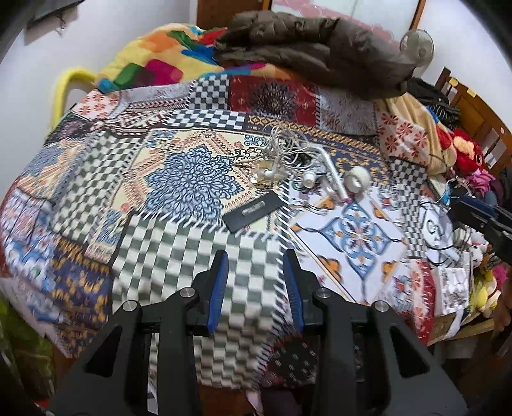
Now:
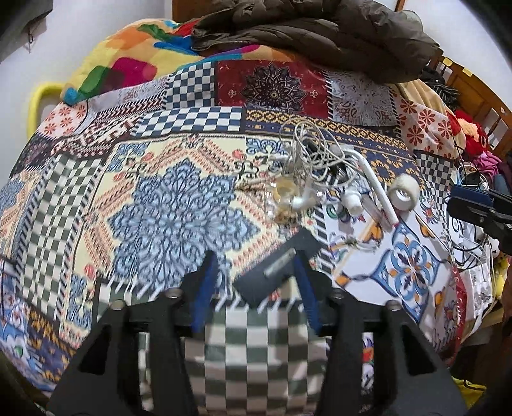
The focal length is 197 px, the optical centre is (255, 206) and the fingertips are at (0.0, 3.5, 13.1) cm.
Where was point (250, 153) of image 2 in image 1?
[246, 144]
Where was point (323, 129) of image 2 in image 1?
[298, 132]
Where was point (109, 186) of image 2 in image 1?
[146, 156]
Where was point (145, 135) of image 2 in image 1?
[174, 125]
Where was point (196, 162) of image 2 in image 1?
[209, 146]
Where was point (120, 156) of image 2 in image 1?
[154, 137]
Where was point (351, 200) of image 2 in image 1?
[306, 176]
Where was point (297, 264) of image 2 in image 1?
[265, 212]
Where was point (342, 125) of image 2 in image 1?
[321, 131]
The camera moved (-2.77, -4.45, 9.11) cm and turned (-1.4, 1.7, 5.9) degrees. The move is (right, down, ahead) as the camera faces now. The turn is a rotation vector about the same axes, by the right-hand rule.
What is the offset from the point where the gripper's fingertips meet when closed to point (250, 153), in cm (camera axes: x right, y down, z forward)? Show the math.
Match in image 1: (246, 144)
Lens distortion: small
Corrected for the turn = (246, 144) rotated by (1.4, -1.7, -5.9) degrees = (233, 140)
Disparity in x = 233 − 250 = -17 px
Pixels from centre = 233 − 255 = -22 px
Depth = (focal length × move right − pixels from centre × move ahead) / disparity = (197 × (-2.77) − (-22) × 9.11) / (-17) = (-545.69 − (-200.42)) / (-17) = -345.27 / (-17) = 20.3 cm
Right of the camera = (x − centre x) × depth / focal length = (250 − 255) × 20.3 / 197 = -0.5 cm
Down from the camera = (y − centre y) × depth / focal length = (153 − 206) × 20.3 / 197 = -5.5 cm
From the fingertips = (right, down, depth) − fingertips = (-0.5, -5.5, 20.3) − (0.0, 3.5, 13.1) = (-0.5, -9.0, 7.2) cm
If I closed now, would that point be between the fingertips? no
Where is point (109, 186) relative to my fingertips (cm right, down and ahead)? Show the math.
Match in image 1: (146, 156)
Lens distortion: too large to triangulate
Estimated depth ≈ 17.0 cm
Right of the camera ≈ -16.0 cm
Down from the camera ≈ -2.1 cm
From the fingertips = (right, down, depth) − fingertips = (-16.0, -2.1, 17.0) − (0.0, 3.5, 13.1) = (-16.0, -5.6, 3.9) cm
If I closed now, would that point be between the fingertips? no
